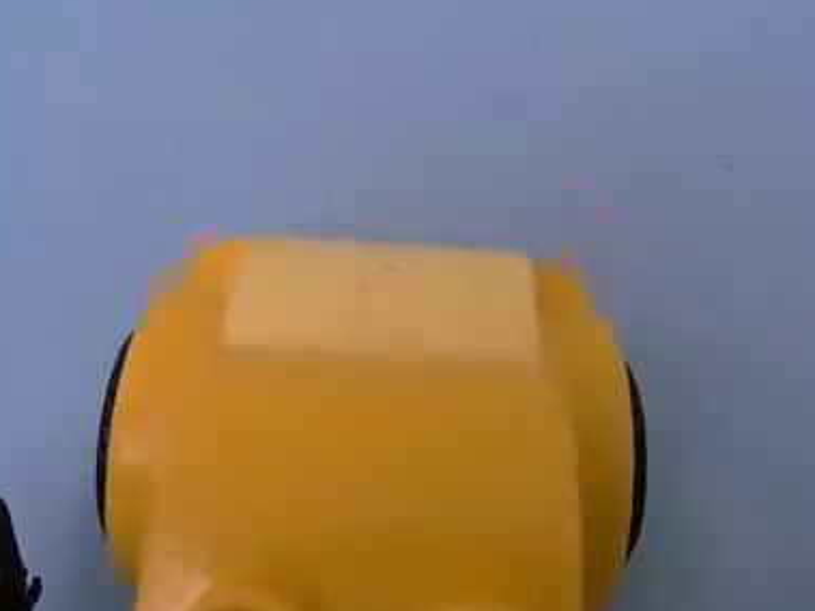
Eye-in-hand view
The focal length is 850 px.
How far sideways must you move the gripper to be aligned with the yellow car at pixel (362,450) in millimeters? left 6
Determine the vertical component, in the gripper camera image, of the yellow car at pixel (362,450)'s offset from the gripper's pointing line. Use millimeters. up 23
